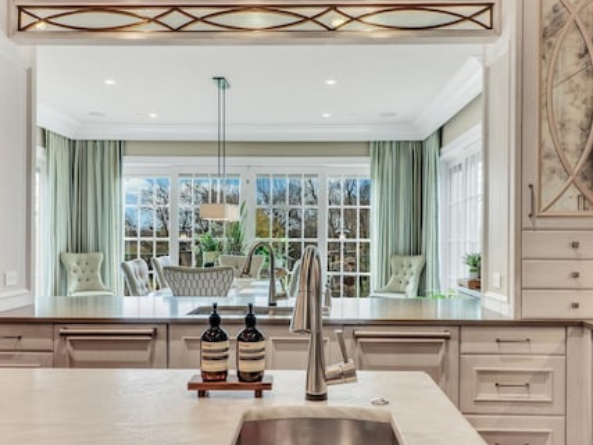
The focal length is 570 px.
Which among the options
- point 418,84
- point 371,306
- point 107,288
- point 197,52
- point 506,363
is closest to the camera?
point 506,363

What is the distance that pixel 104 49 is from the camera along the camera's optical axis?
419cm

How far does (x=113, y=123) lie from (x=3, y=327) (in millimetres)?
4534

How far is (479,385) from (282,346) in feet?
3.06

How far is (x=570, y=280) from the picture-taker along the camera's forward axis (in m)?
2.66

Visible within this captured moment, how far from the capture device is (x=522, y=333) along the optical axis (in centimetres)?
260

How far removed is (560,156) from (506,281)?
659mm

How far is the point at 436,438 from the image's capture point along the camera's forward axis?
1.10 meters

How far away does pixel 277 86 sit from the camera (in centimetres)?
512

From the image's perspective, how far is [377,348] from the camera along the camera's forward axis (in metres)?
2.59

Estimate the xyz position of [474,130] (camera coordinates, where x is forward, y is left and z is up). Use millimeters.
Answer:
(4785, -1511, 783)

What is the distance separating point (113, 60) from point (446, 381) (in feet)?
11.2

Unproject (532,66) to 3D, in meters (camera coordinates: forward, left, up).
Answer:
(2.69, -1.13, 0.75)

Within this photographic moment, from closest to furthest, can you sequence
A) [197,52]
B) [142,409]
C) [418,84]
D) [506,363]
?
[142,409], [506,363], [197,52], [418,84]

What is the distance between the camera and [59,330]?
105 inches

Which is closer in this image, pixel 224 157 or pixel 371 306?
pixel 371 306

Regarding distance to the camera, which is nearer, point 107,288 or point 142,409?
point 142,409

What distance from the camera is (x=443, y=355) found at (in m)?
2.58

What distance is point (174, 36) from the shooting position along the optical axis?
2987 mm

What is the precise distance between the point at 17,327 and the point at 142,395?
1604 millimetres

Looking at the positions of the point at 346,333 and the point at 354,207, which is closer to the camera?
the point at 346,333

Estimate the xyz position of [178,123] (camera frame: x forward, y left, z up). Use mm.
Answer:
(6731, 1388, 1167)

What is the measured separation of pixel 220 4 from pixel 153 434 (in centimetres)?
241
